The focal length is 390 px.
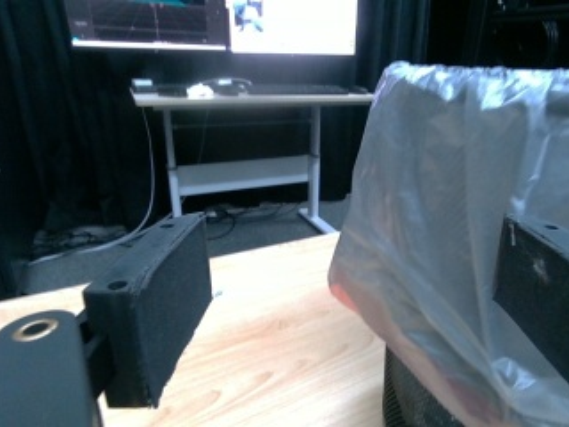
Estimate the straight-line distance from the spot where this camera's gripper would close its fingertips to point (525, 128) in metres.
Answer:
0.072

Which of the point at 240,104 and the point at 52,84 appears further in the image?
the point at 52,84

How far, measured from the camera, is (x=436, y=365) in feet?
0.563

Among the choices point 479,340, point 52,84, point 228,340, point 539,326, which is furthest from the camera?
point 52,84

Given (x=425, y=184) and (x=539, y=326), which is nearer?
(x=539, y=326)

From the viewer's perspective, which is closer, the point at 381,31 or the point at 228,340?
the point at 228,340

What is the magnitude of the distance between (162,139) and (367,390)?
1.774 meters

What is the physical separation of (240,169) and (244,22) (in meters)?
0.667

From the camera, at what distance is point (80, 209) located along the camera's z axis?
2.001 m

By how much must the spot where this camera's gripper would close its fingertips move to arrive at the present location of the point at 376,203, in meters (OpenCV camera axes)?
(0.030, -0.013, 0.088)

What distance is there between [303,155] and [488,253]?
1.976 metres

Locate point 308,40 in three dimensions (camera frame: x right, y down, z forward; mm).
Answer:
(113, -799, 1773)

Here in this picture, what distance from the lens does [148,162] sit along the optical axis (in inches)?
76.42

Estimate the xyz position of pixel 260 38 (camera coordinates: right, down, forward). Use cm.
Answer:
(-10.5, -78.9, 174.8)

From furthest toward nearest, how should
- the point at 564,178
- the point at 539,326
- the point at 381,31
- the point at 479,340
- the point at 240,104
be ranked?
the point at 381,31 > the point at 240,104 > the point at 479,340 > the point at 564,178 > the point at 539,326

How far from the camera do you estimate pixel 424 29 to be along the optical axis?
224.9 centimetres

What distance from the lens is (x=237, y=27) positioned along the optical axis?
171.5cm

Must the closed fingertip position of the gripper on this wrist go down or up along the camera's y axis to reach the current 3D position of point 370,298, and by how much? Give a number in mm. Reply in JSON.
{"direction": "down", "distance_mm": 39}

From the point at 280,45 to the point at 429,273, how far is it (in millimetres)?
1789

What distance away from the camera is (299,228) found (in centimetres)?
209.2

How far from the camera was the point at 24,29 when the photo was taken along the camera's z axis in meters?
1.663

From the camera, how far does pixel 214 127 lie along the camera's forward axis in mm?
1983

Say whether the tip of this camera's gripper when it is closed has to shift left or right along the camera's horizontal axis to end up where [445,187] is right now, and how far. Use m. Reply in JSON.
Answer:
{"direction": "right", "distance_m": 0.049}

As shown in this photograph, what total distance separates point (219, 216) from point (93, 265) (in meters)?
0.701

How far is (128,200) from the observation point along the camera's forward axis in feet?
6.546

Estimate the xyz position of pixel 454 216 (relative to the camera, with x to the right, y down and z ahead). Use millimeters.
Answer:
(70, 1, 153)

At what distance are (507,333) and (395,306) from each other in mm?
62
